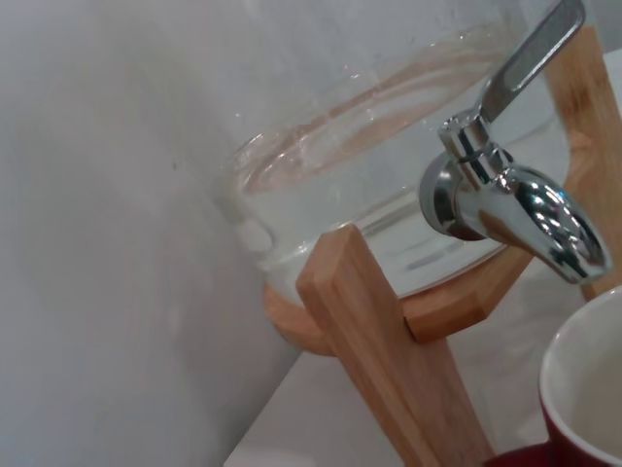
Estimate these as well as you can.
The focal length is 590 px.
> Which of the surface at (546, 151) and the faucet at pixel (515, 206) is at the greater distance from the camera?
The surface at (546, 151).
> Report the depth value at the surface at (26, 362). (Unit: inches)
Roughly 11.4 inches.
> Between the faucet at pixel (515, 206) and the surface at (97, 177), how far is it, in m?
Estimated: 0.236 metres.
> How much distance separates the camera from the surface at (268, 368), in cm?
Its depth is about 40.9 centimetres.
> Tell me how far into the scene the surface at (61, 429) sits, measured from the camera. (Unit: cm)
Around 30.0 centimetres.
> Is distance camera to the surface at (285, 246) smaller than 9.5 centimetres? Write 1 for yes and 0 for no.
0
